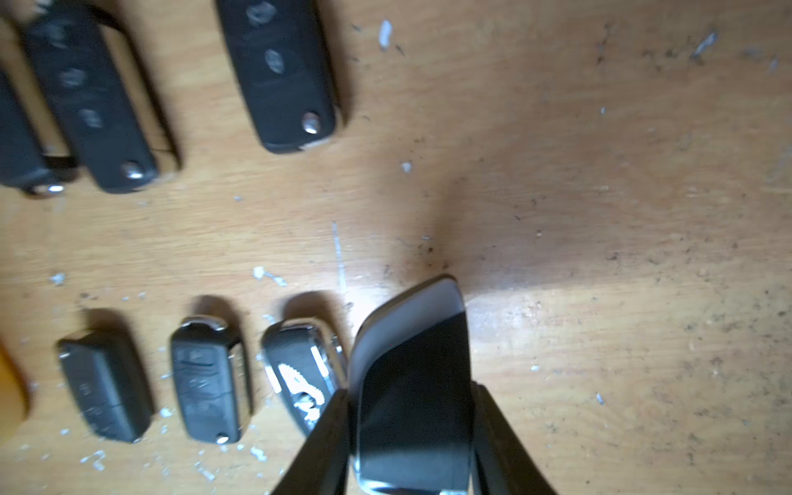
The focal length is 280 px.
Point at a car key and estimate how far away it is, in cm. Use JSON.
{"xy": [207, 351], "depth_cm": 13.2}
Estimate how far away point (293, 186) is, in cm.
12.2
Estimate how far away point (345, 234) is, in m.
0.12
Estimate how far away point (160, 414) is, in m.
0.17
